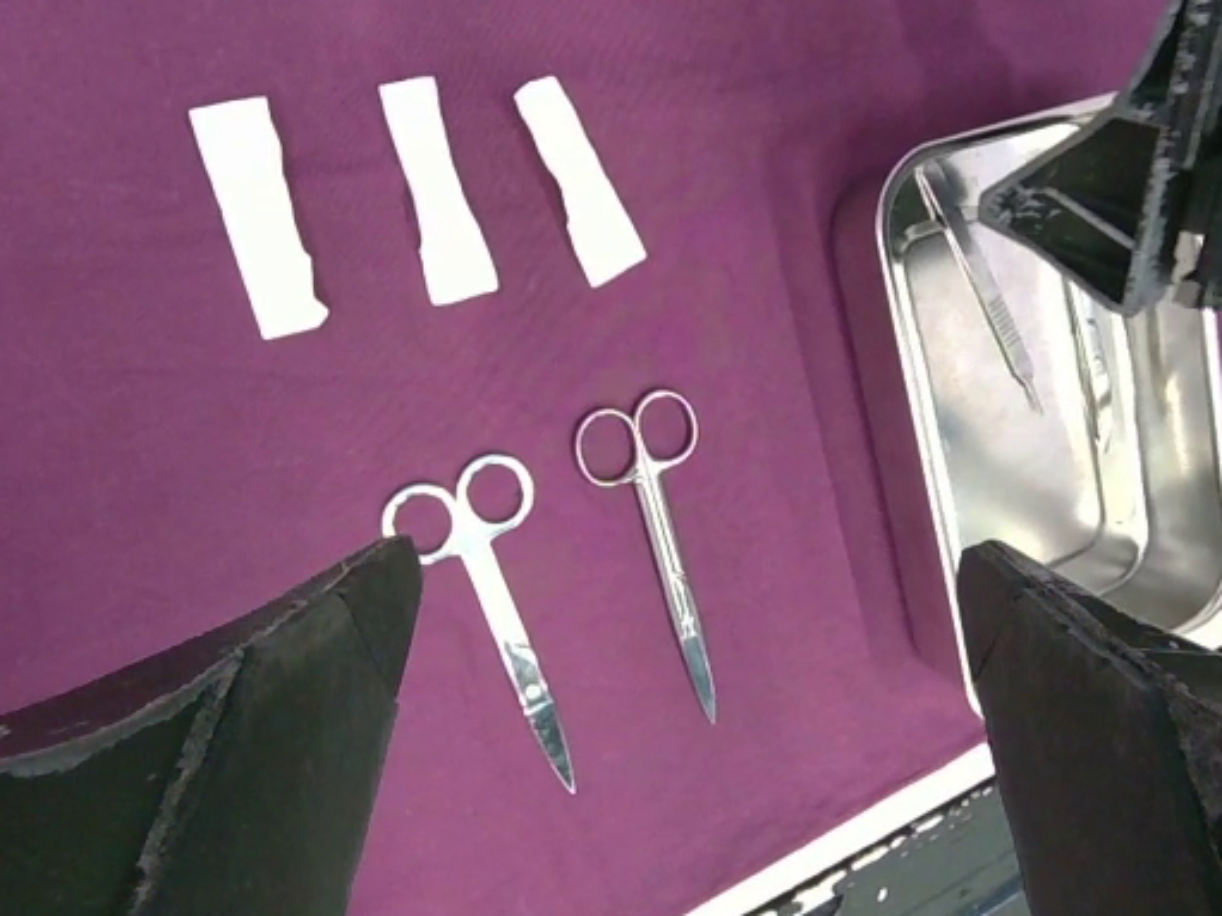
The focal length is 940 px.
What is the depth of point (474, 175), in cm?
31.1
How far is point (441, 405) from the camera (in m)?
0.319
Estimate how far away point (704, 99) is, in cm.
33.7
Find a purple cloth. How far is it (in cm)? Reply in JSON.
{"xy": [132, 469], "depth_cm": 28.5}
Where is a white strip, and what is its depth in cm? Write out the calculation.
Pixel: (233, 132)
Opposite edges: (226, 103), (298, 332)
Apparent span = √((298 - 226)² + (332 - 103)²) = 240 px
Physical span ≈ 7.1 cm
Depth = focal length · physical span / apparent span = 940 · 7.1 / 240 = 27.8 cm
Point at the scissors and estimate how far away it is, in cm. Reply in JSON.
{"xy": [472, 534], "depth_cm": 33.0}
